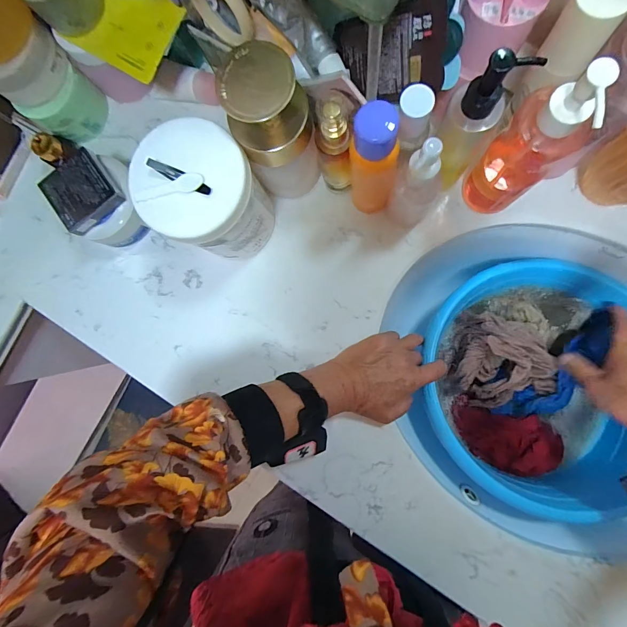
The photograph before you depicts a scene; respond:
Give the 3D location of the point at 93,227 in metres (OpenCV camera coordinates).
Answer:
(-0.262, -0.102, 0.420)

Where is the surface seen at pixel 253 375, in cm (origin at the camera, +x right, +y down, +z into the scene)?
(-7.6, 7.9, 44.8)

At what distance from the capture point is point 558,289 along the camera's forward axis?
49.2cm

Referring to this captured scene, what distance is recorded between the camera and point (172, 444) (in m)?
0.261

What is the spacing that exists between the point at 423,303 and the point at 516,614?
0.393m

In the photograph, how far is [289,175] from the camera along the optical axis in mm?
397

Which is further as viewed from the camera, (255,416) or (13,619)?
(255,416)

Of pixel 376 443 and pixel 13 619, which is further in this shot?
pixel 376 443

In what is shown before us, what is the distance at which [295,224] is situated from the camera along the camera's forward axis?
0.440 metres

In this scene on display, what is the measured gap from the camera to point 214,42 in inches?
15.47

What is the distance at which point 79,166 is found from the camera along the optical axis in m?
0.402

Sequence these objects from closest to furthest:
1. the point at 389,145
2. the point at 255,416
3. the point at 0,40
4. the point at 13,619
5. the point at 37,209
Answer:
the point at 13,619 → the point at 389,145 → the point at 255,416 → the point at 0,40 → the point at 37,209

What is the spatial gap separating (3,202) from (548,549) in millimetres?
844

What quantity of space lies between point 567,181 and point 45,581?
57.2cm

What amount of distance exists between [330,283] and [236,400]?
0.185m

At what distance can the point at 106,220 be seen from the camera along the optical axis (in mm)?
417

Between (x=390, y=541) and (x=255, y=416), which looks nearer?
(x=255, y=416)

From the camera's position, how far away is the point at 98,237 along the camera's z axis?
43.4 cm

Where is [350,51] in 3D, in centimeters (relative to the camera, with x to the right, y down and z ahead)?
(3.5, -25.4, 34.2)

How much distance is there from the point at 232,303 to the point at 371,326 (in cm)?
18.2

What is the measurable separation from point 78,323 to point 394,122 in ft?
1.519

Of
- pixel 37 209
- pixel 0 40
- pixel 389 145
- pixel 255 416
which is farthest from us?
pixel 37 209

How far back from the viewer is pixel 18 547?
0.705ft
